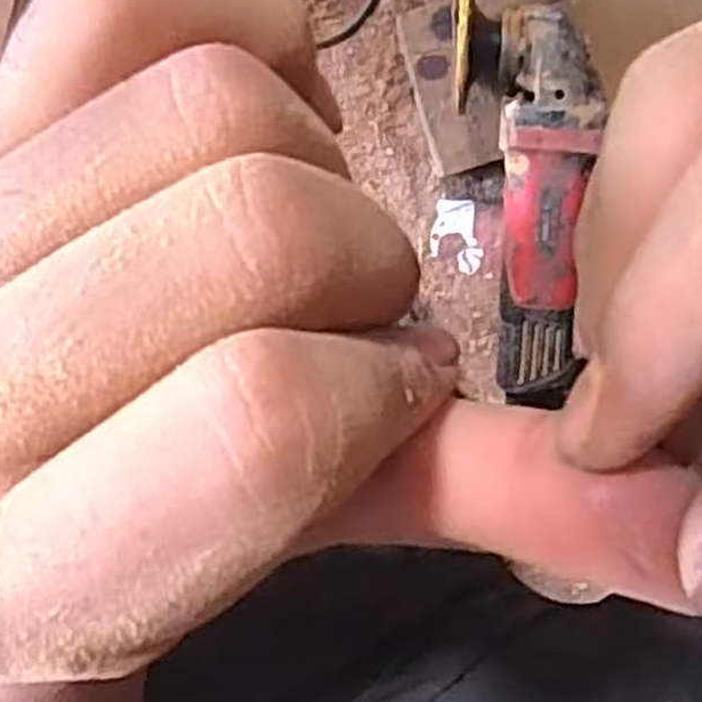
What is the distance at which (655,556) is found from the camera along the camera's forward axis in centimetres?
10.6

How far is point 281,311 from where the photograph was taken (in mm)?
93

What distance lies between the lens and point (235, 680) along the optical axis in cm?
41.1

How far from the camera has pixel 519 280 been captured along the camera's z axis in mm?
614

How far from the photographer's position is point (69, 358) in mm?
94

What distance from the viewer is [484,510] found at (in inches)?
4.38

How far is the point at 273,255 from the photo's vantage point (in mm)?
91

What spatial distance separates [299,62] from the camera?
11.6 centimetres

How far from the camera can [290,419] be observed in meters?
0.09
